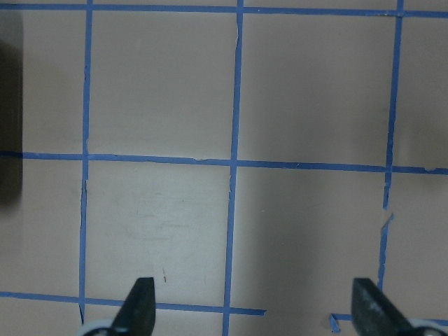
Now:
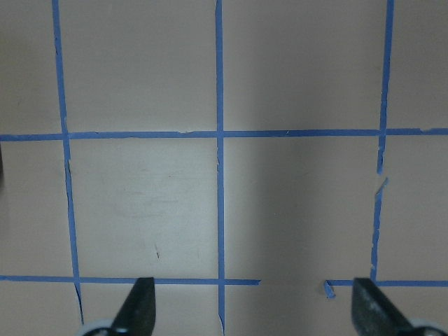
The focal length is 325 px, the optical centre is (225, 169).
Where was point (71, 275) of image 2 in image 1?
[77, 295]
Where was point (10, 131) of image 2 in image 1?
[32, 149]
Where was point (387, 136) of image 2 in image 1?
[393, 173]
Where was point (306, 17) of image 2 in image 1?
[319, 59]
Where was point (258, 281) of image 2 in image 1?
[263, 312]
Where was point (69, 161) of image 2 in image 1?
[86, 181]
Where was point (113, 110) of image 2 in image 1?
[133, 135]
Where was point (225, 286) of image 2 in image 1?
[230, 315]
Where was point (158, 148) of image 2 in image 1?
[173, 173]
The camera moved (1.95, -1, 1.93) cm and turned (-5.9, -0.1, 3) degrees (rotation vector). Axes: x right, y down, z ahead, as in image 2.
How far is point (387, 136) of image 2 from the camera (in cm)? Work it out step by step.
In image 1: (393, 173)
Lens distortion: small
Corrected for the turn = (393, 173) rotated by (5.9, 0.1, -3) degrees = (394, 131)
Disparity in x = 394 - 387 = 7 px, too small to triangulate
Depth: about 48.1 cm
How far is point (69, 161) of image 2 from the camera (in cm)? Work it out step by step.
In image 1: (86, 181)
Lens distortion: small
Corrected for the turn = (86, 181) rotated by (5.9, 0.1, -3) degrees = (87, 155)
Disparity in x = 87 - 69 = 18 px
Pixels from centre = 87 - 225 = -138 px
Depth = (focal length * move right - pixels from centre * move ahead) / disparity = (325 * 1.95 - (-138) * 1.93) / 18 = (633.75 - (-266.34)) / 18 = 900.09 / 18 = 50.0 cm
